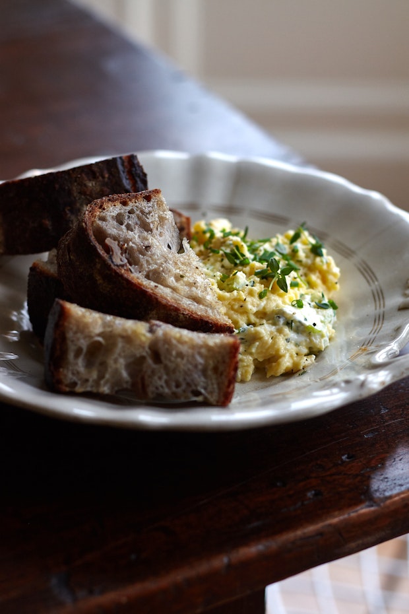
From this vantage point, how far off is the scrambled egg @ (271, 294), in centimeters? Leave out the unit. 60.2
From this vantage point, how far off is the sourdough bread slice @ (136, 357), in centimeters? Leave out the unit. 52.4
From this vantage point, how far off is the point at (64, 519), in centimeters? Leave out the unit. 51.1
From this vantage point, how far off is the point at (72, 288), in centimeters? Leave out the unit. 57.1
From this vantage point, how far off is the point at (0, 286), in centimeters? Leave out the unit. 64.0
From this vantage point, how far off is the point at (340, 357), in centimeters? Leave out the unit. 59.3
